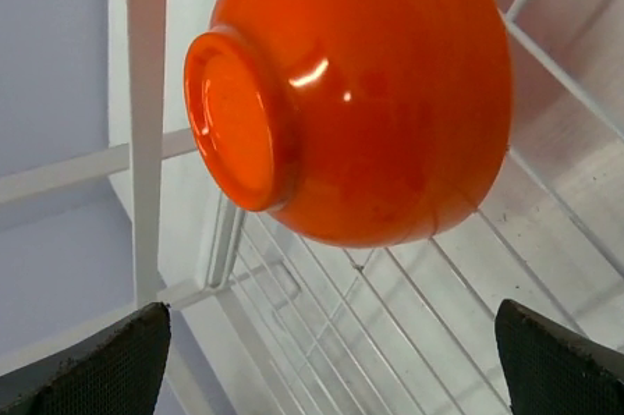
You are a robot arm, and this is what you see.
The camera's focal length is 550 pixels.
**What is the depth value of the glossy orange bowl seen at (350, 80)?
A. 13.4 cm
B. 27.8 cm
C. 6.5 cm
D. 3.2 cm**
A

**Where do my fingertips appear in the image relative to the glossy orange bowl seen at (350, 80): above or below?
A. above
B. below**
B

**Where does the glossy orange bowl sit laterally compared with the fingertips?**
right by 0.4 cm

